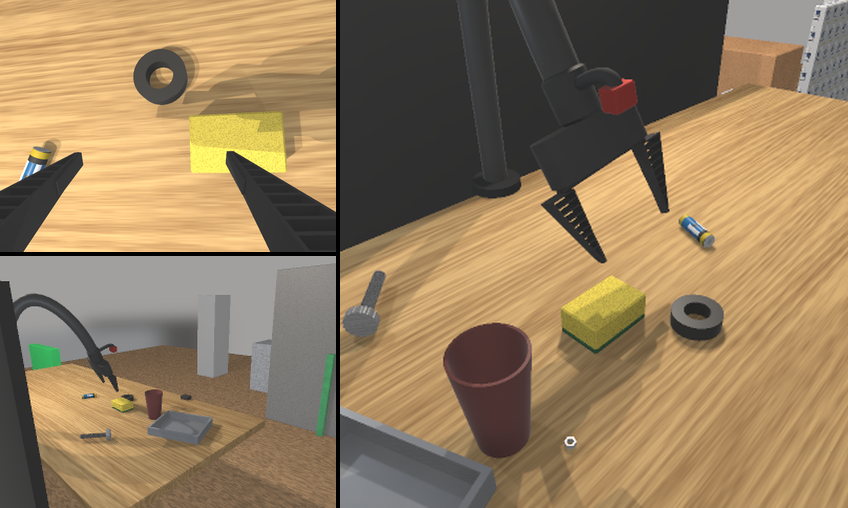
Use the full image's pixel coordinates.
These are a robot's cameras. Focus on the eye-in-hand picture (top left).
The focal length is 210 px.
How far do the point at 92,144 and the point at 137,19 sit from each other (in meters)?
0.169

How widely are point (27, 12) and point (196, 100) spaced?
0.899 feet

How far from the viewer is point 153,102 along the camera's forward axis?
0.817 feet

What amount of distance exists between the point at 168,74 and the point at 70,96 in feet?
0.431

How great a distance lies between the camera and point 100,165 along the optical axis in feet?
0.863

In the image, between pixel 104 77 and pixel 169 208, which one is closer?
pixel 169 208

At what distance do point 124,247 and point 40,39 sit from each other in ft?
0.963

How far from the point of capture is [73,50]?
0.286m

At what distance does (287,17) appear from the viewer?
24.4 cm

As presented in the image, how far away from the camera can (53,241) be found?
0.863 ft

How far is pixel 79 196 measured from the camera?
0.865ft

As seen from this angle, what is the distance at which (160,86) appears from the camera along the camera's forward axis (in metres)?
0.261

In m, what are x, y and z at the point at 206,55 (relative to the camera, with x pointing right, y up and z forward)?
(0.045, 0.083, 0.255)

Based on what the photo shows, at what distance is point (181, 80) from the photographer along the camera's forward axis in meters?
0.237

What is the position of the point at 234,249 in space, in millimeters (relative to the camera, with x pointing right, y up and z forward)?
(70, -132, 228)

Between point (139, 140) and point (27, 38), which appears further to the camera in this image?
point (27, 38)

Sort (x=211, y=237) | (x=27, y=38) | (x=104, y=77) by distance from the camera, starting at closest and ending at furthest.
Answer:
(x=211, y=237) < (x=104, y=77) < (x=27, y=38)
